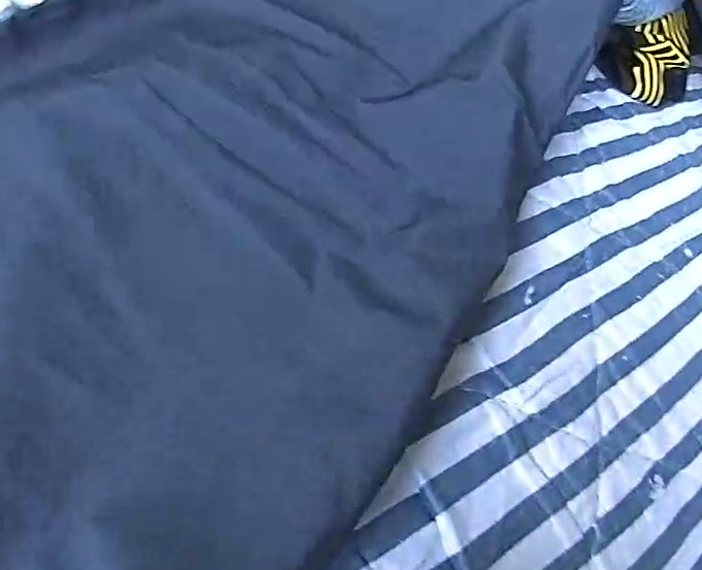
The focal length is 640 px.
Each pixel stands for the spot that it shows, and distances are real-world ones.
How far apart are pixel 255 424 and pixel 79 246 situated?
3.51 inches

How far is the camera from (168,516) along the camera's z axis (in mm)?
170

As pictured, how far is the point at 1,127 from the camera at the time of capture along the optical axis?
23.7 cm

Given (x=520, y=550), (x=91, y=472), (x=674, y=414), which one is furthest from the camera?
(x=674, y=414)

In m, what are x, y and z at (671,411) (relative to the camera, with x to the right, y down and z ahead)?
(0.158, 0.050, 0.278)

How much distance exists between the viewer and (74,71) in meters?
0.270

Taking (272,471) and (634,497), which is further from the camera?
(634,497)

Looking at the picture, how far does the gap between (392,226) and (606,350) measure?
11.8 centimetres

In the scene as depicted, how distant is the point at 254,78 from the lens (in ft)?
0.932

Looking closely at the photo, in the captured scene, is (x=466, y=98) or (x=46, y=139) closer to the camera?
(x=46, y=139)

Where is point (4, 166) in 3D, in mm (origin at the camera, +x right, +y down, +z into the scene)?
(-132, -53, 225)

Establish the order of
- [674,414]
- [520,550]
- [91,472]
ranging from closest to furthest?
1. [91,472]
2. [520,550]
3. [674,414]

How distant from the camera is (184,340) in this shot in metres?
0.204

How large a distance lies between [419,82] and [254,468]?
208mm

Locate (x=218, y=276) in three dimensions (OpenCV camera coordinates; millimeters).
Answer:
(-46, -3, 221)

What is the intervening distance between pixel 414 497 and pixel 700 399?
17.7 centimetres

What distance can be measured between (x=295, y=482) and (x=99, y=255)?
0.341 ft

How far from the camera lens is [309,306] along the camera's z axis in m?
0.224

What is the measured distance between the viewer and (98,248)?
0.700 feet

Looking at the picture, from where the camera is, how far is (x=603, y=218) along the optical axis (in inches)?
13.02

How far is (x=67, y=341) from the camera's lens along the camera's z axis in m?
0.190

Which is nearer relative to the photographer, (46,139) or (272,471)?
(272,471)

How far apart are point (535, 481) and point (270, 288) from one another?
12.4cm
